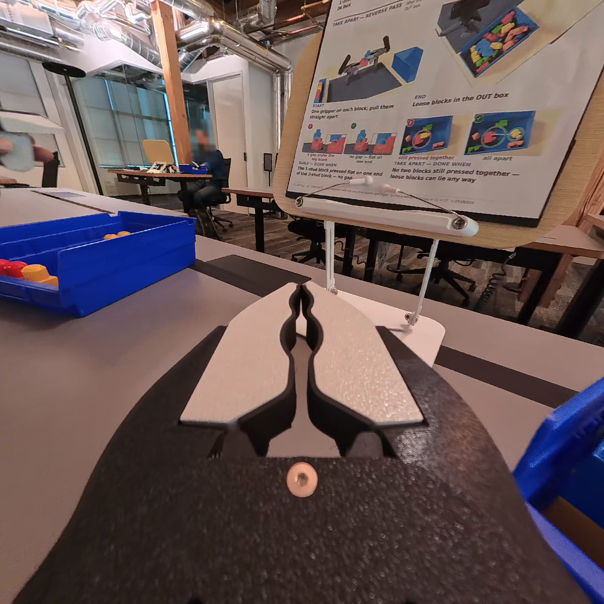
Operator: Find how much deeper point <388, 105> is than point <529, 436> in this image. [centimetres] Tell me briefly.
Robot: Roughly 5.6 centimeters.
Operator: Compute the depth of point <384, 213> in camera coordinates. [centimetres] Tell me briefly.
Robot: Around 27.5 centimeters.
Operator: For this image, determine the depth of point <383, 14>. [centimetres] Tell me briefly.
Robot: Roughly 28.5 centimeters.
Operator: Measure the straight-line distance from point <406, 373> to point <389, 472>. [centimetres] Tell me briefly.
Robot: approx 3.2 centimeters
